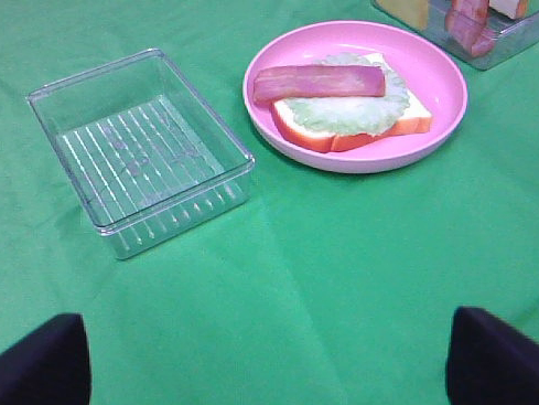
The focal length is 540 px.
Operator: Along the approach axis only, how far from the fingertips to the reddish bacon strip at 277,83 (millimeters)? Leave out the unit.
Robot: 435
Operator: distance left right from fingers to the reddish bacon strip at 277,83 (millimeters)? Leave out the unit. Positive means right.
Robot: +17
